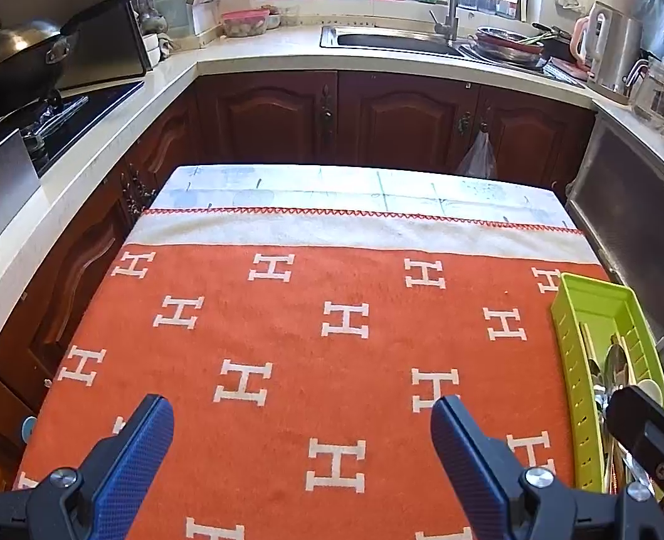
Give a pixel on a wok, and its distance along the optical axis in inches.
(12, 58), 15.1 in
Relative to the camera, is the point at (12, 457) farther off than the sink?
nope
